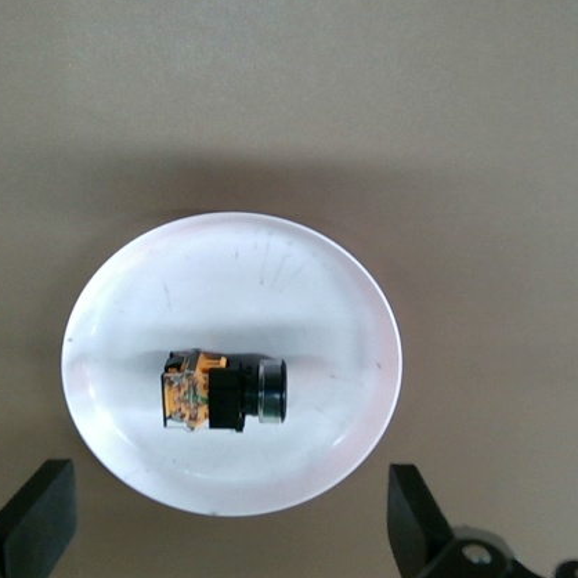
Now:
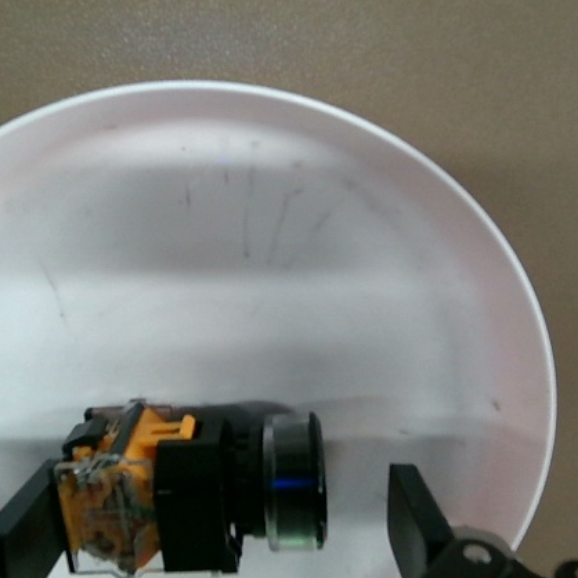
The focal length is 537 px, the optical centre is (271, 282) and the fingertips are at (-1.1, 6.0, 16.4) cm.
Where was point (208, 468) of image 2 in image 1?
[232, 382]
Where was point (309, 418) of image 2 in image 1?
[281, 362]
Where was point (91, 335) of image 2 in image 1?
[181, 314]
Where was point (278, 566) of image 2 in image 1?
[261, 430]
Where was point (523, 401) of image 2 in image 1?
[390, 364]
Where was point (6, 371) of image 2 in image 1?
[134, 330]
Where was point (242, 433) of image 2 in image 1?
[248, 367]
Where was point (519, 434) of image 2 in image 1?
[387, 380]
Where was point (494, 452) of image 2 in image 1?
[375, 388]
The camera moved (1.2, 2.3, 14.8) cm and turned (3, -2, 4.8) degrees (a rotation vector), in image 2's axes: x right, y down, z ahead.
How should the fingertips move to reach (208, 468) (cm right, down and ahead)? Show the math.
Match in image 1: (232, 382)
Lens distortion: small
Without the rotation = (232, 382) rotated by (-3, 2, -4.8) degrees = (260, 413)
Disparity in y = 413 - 468 = -55 px
Pixels from centre = 413 - 282 = 131 px
Depth = (focal length × move down - pixels from centre × move ahead) / disparity = (537 × 2.3 - 131 × 14.8) / (-55) = (1235.1 - 1938.8) / (-55) = -703.7 / (-55) = 12.8 cm
Right of the camera = (x - centre x) × depth / focal length = (208 - 271) × 12.8 / 537 = -1.5 cm
Down from the camera = (y - centre y) × depth / focal length = (468 - 282) × 12.8 / 537 = 4.4 cm
Offset = (right, down, depth) - fingertips = (-1.5, 4.4, 12.8) - (-1.1, 6.0, 16.4) = (-0.4, -1.6, -3.6) cm
If I closed now, would that point be between the fingertips? no
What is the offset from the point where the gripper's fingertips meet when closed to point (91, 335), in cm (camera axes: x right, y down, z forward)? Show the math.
Match in image 1: (181, 314)
Lens distortion: small
Without the rotation = (181, 314) rotated by (-3, 2, -4.8) degrees = (204, 349)
Disparity in x = 204 - 91 = 113 px
Pixels from centre = 204 - 271 = -67 px
Depth = (focal length × move right - pixels from centre × move ahead) / disparity = (537 × 1.2 - (-67) × 14.8) / 113 = (644.4 - (-991.6)) / 113 = 1636 / 113 = 14.5 cm
Right of the camera = (x - centre x) × depth / focal length = (91 - 271) × 14.5 / 537 = -4.9 cm
Down from the camera = (y - centre y) × depth / focal length = (335 - 282) × 14.5 / 537 = 1.4 cm
Offset = (right, down, depth) - fingertips = (-4.9, 1.4, 14.5) - (-1.1, 6.0, 16.4) = (-3.8, -4.6, -1.9) cm
If I closed now, would that point be between the fingertips? no
